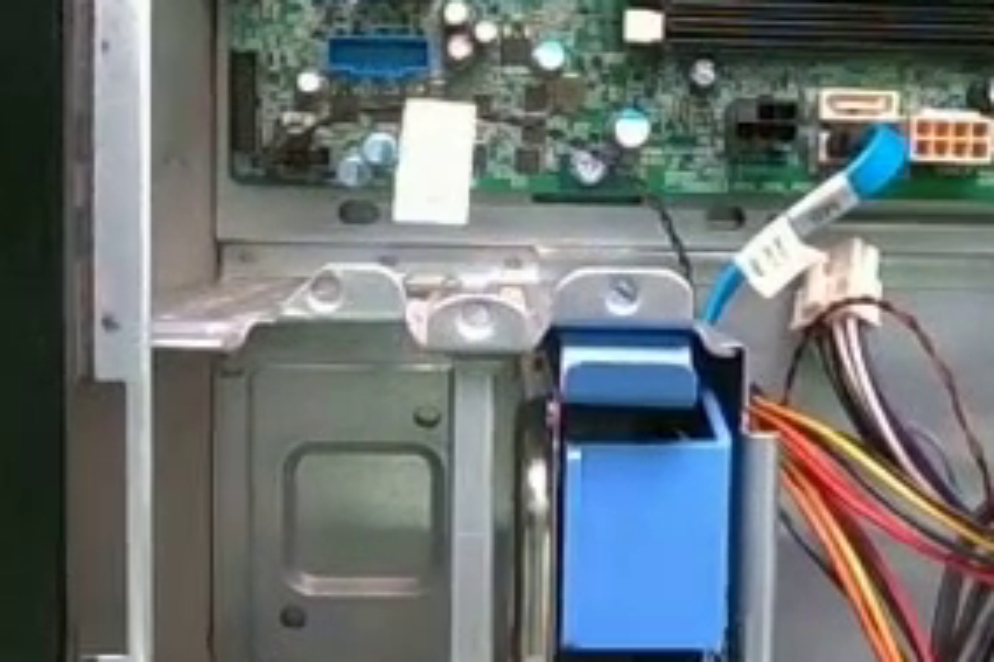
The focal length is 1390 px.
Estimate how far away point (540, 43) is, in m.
0.31
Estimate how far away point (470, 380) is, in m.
0.18
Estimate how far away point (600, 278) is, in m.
0.17
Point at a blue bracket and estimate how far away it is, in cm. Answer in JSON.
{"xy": [645, 492], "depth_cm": 17.3}
